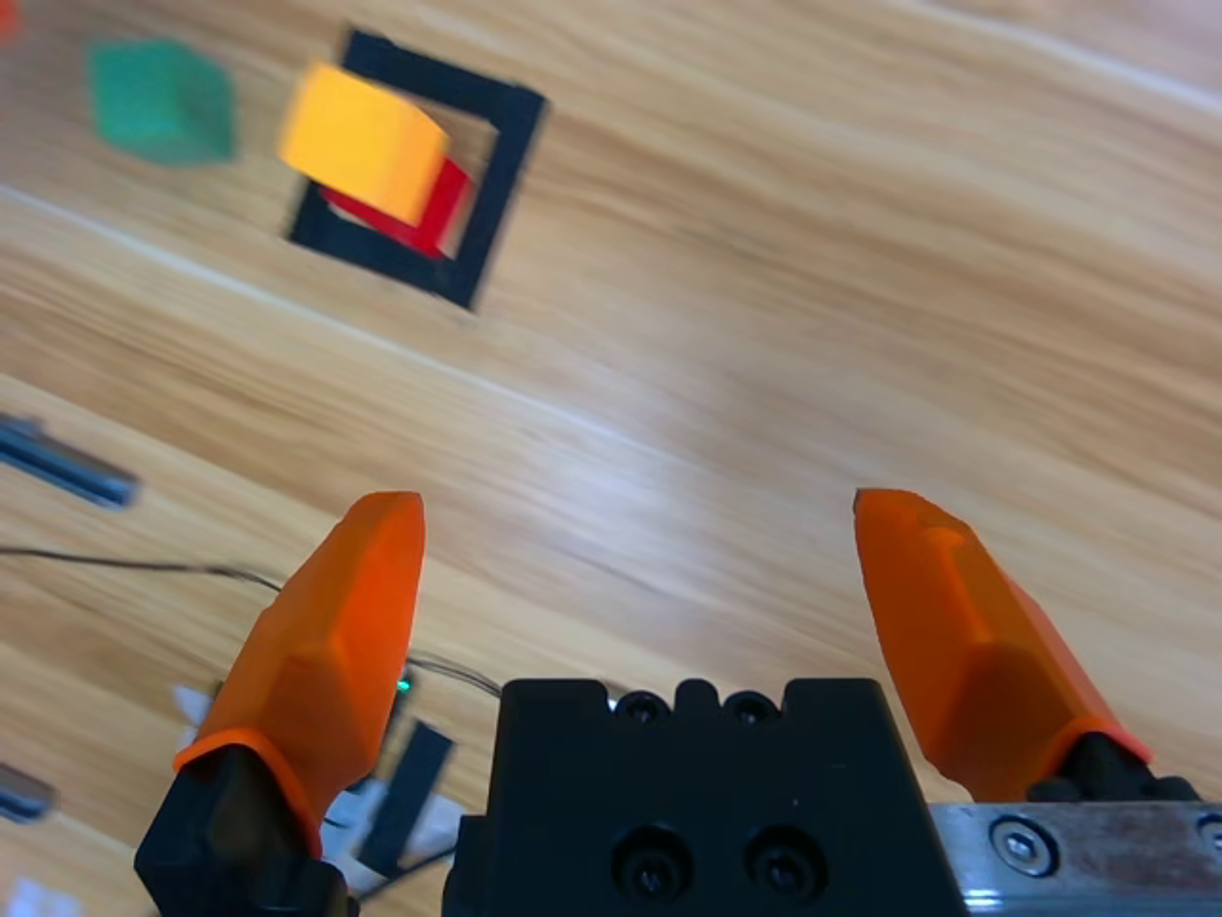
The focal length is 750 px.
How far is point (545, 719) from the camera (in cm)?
8.3
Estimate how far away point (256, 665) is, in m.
0.10
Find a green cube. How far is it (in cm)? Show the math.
Pixel: (163, 100)
Edges: (162, 39), (162, 163)
Size in pixels = 163 − 39 = 124 px
Physical size ≈ 5.4 cm
Distance = focal length × physical size / size in pixels = 750 × 5.4 / 124 = 32.7 cm
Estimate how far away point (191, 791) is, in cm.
8.0
